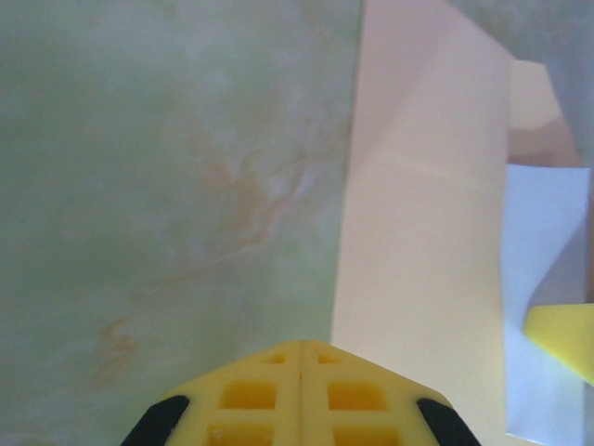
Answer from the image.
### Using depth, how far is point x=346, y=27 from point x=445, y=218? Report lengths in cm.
Approximately 8.9 centimetres

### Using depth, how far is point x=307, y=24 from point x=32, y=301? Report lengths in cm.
Approximately 11.0 centimetres

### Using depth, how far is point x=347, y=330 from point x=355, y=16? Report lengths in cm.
Approximately 11.3 centimetres

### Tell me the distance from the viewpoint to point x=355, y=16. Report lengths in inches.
Approximately 5.2 inches

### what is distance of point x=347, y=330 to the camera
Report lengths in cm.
Approximately 12.5 centimetres

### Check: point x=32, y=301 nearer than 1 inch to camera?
No

